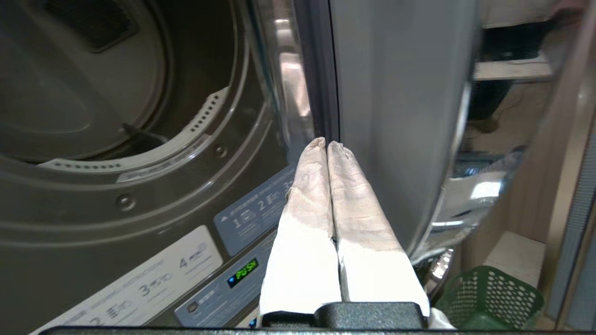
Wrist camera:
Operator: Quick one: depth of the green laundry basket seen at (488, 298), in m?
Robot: Around 1.453 metres.
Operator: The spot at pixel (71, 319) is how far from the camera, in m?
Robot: Its depth is about 0.401 metres.
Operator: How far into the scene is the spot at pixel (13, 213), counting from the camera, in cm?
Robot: Estimated at 35.3 centimetres.
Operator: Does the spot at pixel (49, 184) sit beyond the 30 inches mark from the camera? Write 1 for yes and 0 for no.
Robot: 0
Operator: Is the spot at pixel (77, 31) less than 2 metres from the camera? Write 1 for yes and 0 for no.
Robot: 1
